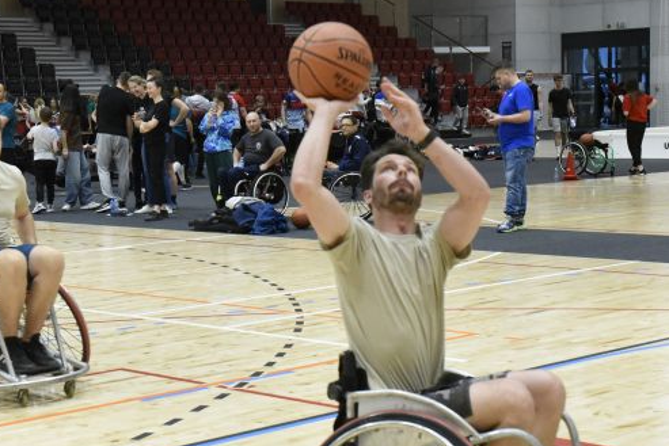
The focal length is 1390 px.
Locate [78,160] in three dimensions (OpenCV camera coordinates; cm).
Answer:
(-287, -70, 1561)

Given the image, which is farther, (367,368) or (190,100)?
(190,100)

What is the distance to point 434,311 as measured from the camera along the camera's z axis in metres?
3.38

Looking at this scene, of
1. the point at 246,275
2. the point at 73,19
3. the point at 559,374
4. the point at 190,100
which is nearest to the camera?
the point at 559,374

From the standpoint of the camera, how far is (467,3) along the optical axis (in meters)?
33.3

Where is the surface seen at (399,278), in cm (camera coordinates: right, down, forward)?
(16, 13, 335)

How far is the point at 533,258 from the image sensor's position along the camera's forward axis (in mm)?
10226

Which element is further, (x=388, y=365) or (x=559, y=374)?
(x=559, y=374)

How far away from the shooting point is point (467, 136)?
28.1 meters

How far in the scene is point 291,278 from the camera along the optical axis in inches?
371

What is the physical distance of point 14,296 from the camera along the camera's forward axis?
567cm

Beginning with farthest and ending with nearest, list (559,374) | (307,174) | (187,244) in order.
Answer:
1. (187,244)
2. (559,374)
3. (307,174)

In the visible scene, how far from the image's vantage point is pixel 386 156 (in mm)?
3443

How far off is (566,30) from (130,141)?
66.3ft

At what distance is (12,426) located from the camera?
5.30m

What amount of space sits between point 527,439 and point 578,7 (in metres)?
30.6

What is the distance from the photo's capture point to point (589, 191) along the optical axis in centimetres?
1650

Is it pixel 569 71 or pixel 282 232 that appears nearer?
pixel 282 232

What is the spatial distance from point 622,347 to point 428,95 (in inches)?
861

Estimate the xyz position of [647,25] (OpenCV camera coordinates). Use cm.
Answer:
(697, -440, 3130)

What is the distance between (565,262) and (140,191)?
6.65 m

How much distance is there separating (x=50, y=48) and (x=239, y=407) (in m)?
22.2

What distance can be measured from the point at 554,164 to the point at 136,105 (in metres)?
9.50
